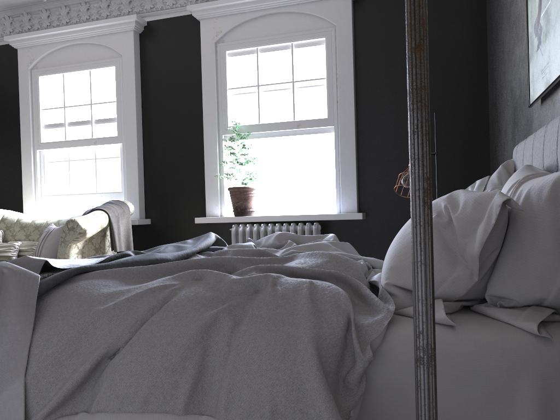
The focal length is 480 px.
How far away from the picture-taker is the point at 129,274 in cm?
205

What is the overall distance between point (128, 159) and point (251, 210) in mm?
1837

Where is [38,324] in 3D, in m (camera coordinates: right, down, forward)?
(-0.86, 0.37, 1.73)

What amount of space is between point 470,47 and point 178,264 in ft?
14.4

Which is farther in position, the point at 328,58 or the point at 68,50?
the point at 68,50

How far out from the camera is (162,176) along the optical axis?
624cm

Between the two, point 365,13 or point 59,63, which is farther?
point 59,63

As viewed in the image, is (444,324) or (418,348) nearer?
(418,348)

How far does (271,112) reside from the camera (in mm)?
5713

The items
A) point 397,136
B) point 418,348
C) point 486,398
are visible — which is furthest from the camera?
point 397,136

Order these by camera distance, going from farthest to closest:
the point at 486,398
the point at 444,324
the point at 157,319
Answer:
the point at 157,319 > the point at 444,324 > the point at 486,398

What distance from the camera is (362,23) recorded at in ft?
17.9

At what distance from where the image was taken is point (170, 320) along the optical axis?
162cm

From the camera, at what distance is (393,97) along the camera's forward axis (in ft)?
17.7

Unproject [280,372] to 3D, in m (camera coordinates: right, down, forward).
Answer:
(0.00, 0.43, 1.36)

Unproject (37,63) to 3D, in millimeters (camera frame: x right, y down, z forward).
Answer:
(-3332, -2143, 6661)

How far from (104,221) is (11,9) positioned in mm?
4025

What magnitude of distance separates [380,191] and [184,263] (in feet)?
12.1

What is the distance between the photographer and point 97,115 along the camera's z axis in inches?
252

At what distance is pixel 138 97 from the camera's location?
6226 millimetres

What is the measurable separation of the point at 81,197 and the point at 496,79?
5206 mm

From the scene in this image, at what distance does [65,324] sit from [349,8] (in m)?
4.81

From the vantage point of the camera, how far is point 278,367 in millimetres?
1373
